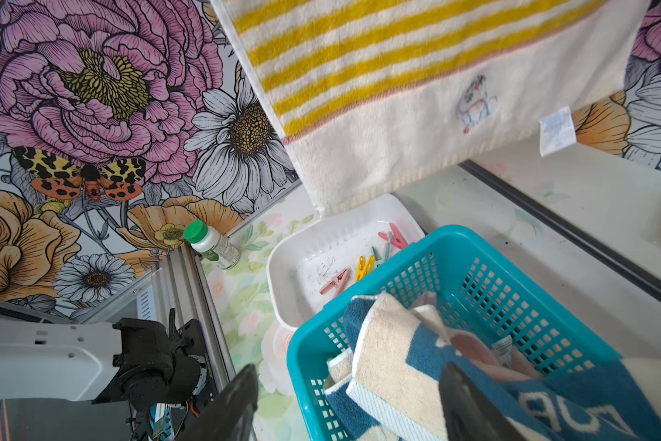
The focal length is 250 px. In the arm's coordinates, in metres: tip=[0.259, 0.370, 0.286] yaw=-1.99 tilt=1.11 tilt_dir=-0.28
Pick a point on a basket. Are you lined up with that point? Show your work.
Basket: pixel (479, 268)
Where the gripper would land if lowered vertically: (399, 403)
Gap right in the image ≈ 0.106 m
Gap up in the image ≈ 0.128 m
Image right, in the arm's axes = (cos(yaw), sin(yaw)) = (cos(-1.99), sin(-1.99)) = (-0.407, -0.913)
Image up, in the arm's axes = (-sin(yaw), cos(yaw)) = (0.913, -0.407)
Move = gap right * image right + gap up * image up = 0.106 * (-0.407, -0.913) + 0.128 * (0.913, -0.407) = (0.074, -0.149) m
Goal = tip + move = (0.259, 0.370) + (0.074, -0.149) = (0.333, 0.221) m
Distance to move = sqrt(0.074^2 + (-0.149)^2) = 0.166 m
Lined up (within 0.02 m)? 0.166 >= 0.02, so no
